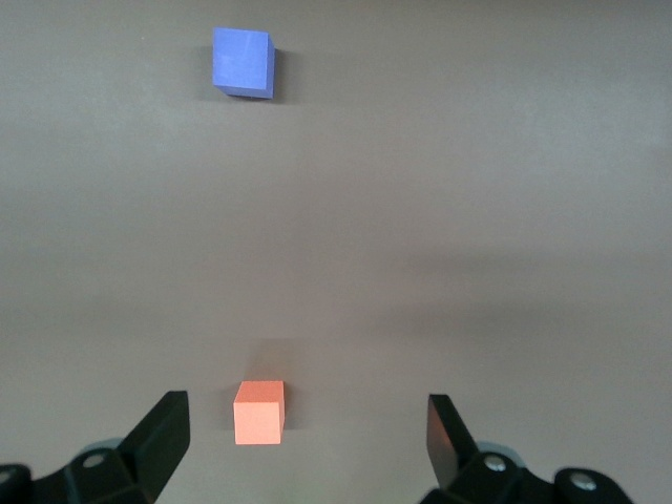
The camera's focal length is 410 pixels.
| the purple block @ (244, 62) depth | 449 mm |
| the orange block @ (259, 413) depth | 540 mm |
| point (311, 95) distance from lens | 512 mm |
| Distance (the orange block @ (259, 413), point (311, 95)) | 420 mm |
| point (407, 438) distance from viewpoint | 622 mm |
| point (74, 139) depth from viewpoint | 510 mm |
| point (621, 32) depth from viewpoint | 512 mm |
